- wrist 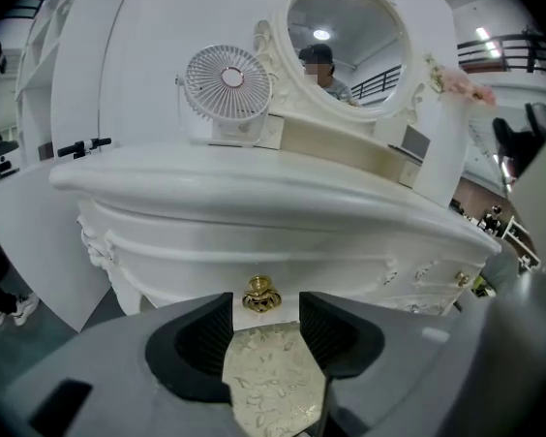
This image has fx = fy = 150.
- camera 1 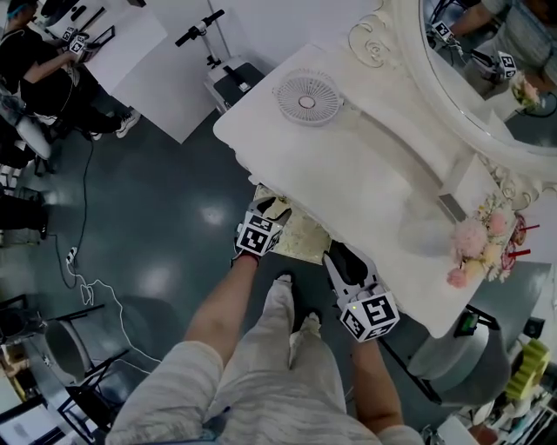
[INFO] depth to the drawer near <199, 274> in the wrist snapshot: 10.6cm
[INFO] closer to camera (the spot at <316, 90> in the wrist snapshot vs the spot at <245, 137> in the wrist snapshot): the spot at <245, 137> in the wrist snapshot
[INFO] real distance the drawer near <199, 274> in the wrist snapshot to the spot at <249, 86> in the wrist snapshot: 28.0cm
